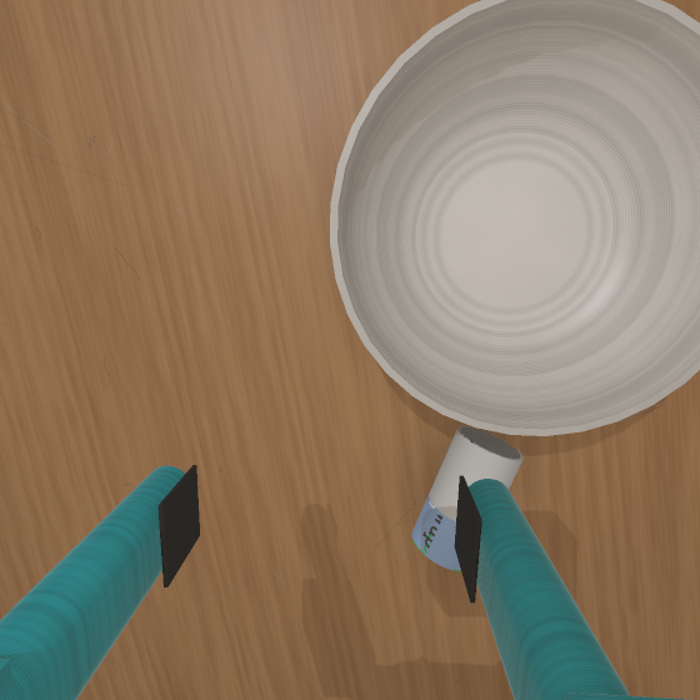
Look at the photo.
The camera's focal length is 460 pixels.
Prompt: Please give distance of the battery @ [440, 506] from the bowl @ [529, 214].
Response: 5.7 in.

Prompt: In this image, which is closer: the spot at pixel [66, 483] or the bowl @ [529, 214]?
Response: The bowl @ [529, 214].

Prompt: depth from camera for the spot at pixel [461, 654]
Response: 10.3 in.

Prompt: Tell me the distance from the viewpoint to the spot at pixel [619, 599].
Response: 9.8 in.

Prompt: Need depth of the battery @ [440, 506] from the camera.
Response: 8.5 in.

